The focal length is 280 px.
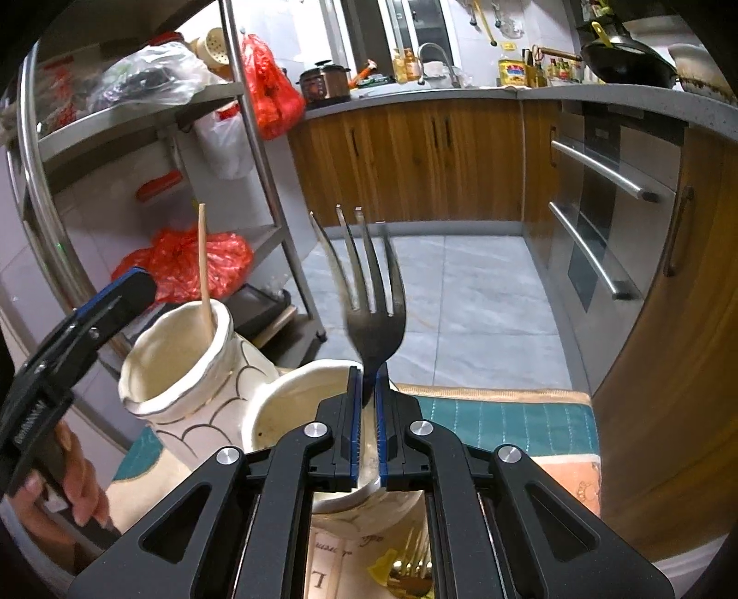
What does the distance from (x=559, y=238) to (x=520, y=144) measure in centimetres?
59.3

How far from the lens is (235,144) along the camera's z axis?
0.738 m

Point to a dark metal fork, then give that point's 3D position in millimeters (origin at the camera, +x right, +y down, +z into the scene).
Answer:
(375,331), at (3, 13, 131)

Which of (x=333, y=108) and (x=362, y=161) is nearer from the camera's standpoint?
(x=333, y=108)

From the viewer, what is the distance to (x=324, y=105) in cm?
122.8

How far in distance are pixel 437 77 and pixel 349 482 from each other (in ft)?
6.197

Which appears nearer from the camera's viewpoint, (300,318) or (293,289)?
(300,318)

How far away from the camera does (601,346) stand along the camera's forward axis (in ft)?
1.655

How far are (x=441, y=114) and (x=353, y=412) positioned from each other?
4.538 ft

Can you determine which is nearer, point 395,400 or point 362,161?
point 395,400

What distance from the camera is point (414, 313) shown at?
1080mm

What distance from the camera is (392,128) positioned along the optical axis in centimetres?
116.8

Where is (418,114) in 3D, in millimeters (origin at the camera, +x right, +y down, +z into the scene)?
(225, -887, 1097)

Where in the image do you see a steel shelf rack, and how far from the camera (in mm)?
[258,151], 616 mm

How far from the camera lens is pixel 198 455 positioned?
11.3 cm

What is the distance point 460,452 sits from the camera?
0.218ft

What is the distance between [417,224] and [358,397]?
1.493 meters

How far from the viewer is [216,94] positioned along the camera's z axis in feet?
1.394

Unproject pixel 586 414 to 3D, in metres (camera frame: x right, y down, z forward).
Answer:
(0.179, 0.091, 0.170)
